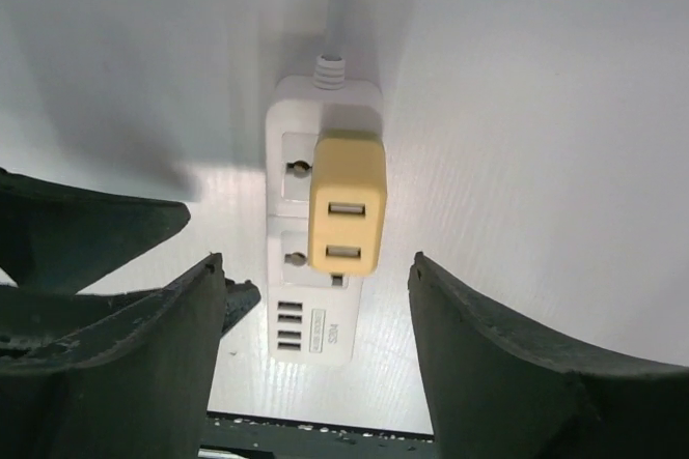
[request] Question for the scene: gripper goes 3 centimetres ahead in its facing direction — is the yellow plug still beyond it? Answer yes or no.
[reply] no
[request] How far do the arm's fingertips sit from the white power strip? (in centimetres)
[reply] 8.7 centimetres
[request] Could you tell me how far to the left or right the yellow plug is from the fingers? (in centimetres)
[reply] right: 1.0 centimetres
